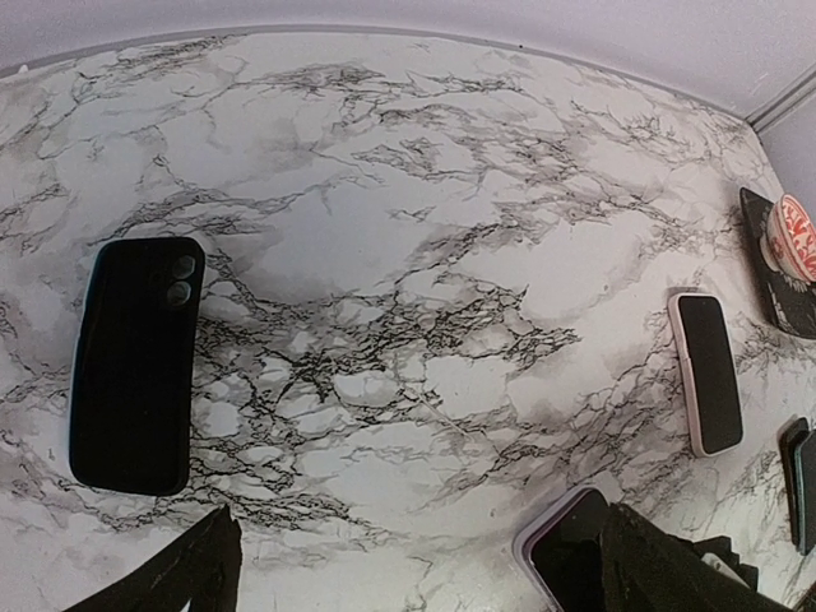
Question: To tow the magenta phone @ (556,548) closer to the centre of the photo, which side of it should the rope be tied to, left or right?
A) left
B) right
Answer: A)

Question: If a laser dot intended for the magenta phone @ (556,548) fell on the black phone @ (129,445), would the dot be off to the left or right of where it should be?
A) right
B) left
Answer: B)

